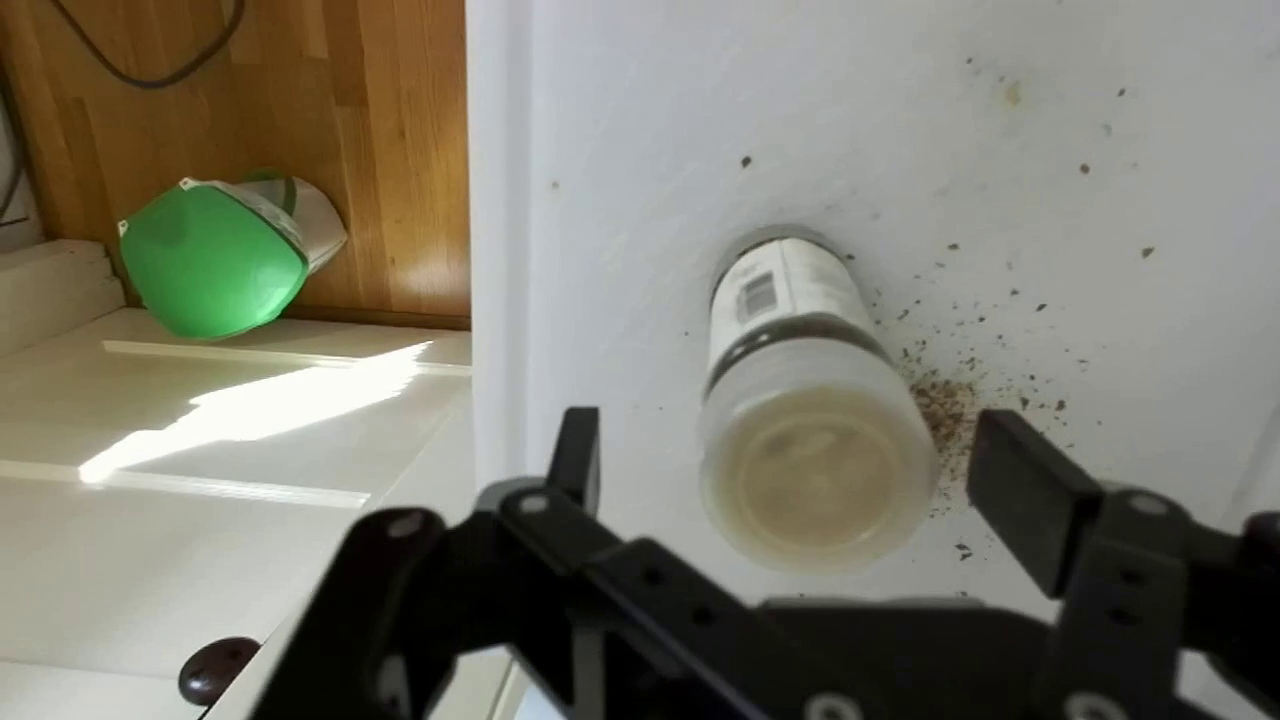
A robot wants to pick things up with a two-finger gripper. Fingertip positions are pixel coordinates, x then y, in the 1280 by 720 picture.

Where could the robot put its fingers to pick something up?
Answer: [[659, 424], [966, 388]]

